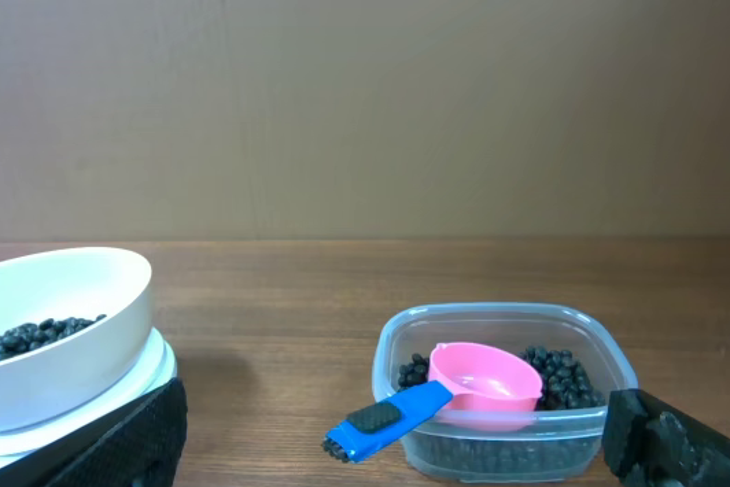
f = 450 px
[request] So is the bowl at <85, 281> left of the fingers, or right of them? Answer in JSON.
[reply] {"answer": "left"}
[request] Where does the pink scoop at <491, 382> sit laterally compared with the fingertips (centimetres)? Answer in JSON. Count right as positive.
[reply] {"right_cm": 6.3}
[request] Tool tip moves 10 centimeters along its heading. Still short of the bowl at <85, 281> afterwards? Answer in JSON.
[reply] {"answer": true}
